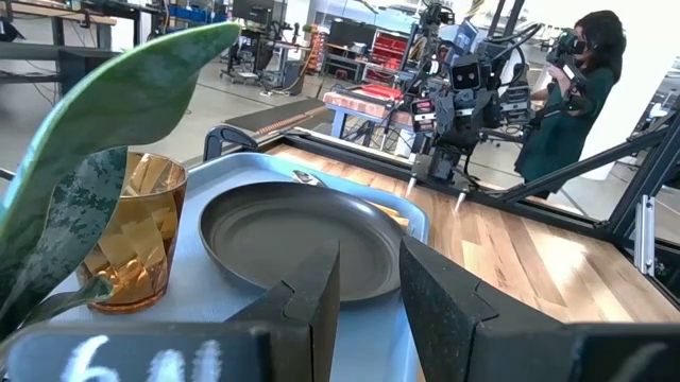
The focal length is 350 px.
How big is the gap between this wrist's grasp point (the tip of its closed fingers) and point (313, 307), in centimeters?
5.0

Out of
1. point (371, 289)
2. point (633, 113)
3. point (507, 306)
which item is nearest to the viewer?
point (507, 306)

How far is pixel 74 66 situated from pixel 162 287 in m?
3.371

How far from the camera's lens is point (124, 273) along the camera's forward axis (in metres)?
0.260

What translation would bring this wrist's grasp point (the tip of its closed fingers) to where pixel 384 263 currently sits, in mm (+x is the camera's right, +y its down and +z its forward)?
(40, 64, 303)

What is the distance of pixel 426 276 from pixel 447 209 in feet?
1.992

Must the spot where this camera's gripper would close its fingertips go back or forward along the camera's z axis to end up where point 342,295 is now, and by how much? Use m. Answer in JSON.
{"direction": "forward", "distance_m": 0.233}

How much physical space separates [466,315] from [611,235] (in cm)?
81.0

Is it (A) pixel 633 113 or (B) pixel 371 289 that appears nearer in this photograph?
(B) pixel 371 289

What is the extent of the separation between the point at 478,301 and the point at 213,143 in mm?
668

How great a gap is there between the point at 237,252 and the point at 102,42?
3955mm

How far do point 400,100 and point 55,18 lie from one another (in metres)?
3.365

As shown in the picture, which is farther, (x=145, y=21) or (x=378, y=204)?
(x=145, y=21)

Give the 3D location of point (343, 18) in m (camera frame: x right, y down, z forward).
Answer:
(0.018, -2.458, 4.790)

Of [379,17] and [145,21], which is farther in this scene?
[379,17]

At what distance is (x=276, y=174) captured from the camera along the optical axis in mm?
612

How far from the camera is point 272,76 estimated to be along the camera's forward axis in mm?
5778

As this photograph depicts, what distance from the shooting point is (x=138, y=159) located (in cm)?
28.6

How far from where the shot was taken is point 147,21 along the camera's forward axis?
3.875 metres

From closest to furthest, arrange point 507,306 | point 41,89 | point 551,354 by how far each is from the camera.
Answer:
point 551,354, point 507,306, point 41,89

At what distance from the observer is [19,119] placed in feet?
8.656

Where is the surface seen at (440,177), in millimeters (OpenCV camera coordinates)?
(212, -36, 746)

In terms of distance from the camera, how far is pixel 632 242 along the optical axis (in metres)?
0.667

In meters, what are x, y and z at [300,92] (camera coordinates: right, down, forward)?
(-0.702, -1.686, 5.720)

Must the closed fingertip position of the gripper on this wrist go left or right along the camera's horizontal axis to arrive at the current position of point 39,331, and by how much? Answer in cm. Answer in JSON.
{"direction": "left", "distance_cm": 4.1}

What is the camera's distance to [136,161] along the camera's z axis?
28.5 cm

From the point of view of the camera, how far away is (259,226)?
433mm
